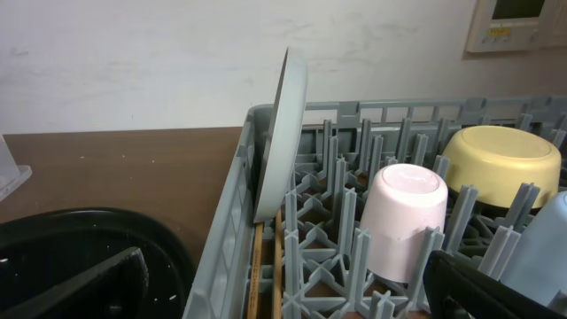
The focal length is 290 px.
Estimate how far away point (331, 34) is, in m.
0.55
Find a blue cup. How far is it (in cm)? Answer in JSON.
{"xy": [545, 248], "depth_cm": 20.2}
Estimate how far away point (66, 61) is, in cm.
57.5
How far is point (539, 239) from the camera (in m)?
0.21
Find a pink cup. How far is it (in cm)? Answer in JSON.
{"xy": [403, 222], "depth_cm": 22.2}
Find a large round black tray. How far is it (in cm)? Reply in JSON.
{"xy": [80, 248], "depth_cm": 33.0}
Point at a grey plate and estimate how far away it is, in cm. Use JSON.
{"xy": [282, 134], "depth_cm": 22.5}
